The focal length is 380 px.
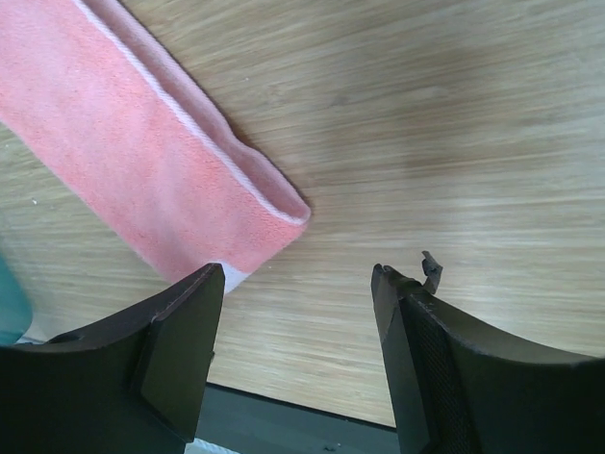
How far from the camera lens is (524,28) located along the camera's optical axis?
0.14 metres

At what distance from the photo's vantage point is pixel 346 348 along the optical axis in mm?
264

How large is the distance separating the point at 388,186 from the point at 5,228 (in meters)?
0.43

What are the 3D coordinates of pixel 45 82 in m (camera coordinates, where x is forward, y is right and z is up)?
(0.234, -0.161, 0.091)

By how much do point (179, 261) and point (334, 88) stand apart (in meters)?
0.16

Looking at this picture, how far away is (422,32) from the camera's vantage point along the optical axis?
149mm

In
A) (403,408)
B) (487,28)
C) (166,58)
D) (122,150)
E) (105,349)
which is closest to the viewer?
(105,349)

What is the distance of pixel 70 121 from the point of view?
9.50 inches

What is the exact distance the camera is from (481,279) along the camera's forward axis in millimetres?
192

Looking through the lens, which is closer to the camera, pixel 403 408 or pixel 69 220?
pixel 403 408

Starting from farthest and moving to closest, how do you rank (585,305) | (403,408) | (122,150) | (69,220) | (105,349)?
(69,220) → (122,150) → (585,305) → (403,408) → (105,349)

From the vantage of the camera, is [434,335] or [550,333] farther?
[550,333]

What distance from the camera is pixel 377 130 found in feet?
0.58

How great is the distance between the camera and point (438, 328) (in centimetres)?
8.4

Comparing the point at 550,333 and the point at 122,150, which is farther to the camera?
the point at 122,150

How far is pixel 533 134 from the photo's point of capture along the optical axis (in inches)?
5.91

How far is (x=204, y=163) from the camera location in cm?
20.7

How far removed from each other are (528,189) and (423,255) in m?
0.06

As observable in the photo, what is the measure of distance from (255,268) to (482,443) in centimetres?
18.8

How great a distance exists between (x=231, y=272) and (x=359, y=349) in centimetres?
10.2

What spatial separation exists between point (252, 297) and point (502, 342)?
0.22 metres

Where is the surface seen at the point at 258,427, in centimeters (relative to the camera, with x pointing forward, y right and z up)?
(37.6, -4.5, -20.2)

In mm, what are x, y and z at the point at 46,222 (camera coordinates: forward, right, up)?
(360, -247, 4)
